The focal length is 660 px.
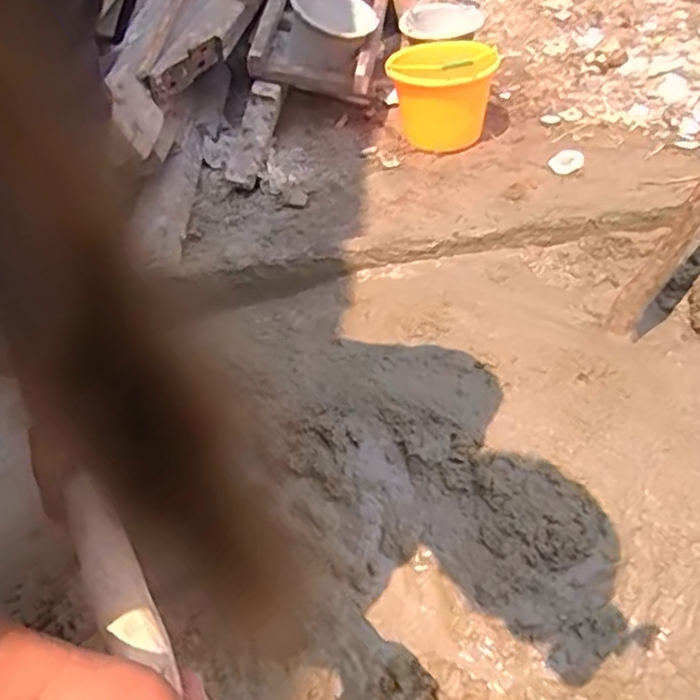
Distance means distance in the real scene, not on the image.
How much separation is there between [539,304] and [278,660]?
736 mm

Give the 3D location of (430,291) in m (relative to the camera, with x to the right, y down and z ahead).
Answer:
(0.146, -0.106, 1.206)

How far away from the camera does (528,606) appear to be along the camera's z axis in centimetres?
75.6

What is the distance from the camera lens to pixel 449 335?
3.420ft

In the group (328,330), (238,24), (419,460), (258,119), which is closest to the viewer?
(419,460)

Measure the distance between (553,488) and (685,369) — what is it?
348 millimetres

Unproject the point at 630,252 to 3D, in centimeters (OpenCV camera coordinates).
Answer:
(53.7, -18.6, 126.5)

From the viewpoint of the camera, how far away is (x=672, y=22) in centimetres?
213.5

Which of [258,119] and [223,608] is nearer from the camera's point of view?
[223,608]

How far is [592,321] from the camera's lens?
1.18 meters

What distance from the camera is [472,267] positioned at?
1.25 meters

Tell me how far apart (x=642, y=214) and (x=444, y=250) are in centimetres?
38.0

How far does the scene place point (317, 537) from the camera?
869 mm

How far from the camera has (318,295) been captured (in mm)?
1307

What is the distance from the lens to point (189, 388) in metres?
1.11

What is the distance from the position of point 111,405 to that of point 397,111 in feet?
4.13

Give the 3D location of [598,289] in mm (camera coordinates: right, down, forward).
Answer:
(463, -113, 1233)

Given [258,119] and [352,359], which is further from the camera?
[258,119]

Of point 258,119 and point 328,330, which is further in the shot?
point 258,119

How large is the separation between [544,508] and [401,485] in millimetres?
183

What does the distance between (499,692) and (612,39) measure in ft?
6.76

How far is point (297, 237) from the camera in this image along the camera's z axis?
5.108ft

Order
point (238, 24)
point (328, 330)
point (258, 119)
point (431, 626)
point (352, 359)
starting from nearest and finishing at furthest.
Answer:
point (431, 626) → point (352, 359) → point (328, 330) → point (258, 119) → point (238, 24)
